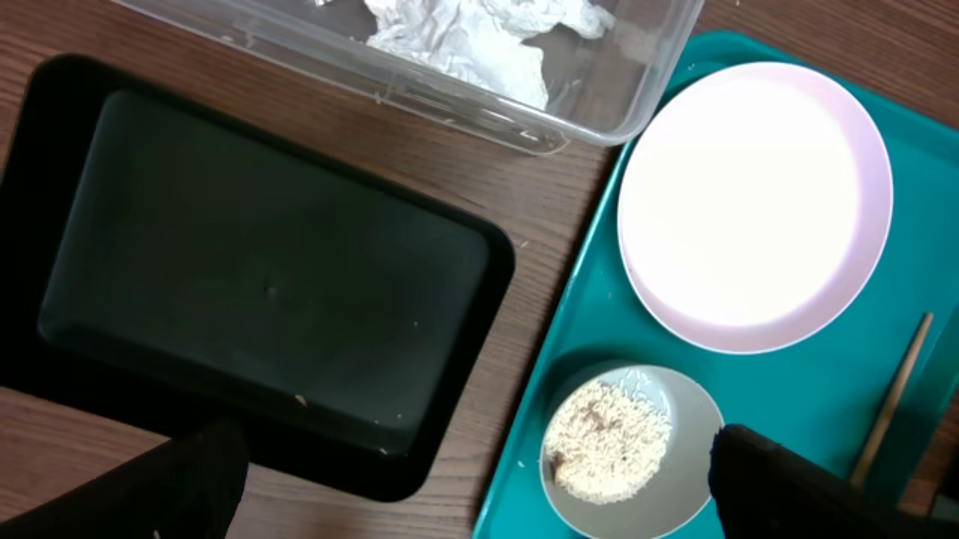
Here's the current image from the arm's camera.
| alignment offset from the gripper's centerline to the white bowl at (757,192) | right 187 millimetres / down 24 millimetres |
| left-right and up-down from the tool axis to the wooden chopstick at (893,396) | right 314 millimetres / down 174 millimetres |
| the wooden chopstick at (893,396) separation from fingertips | 419 millimetres |
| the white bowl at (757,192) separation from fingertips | 310 millimetres |
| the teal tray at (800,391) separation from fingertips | 360 millimetres |
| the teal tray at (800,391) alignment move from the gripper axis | right 238 millimetres / down 166 millimetres |
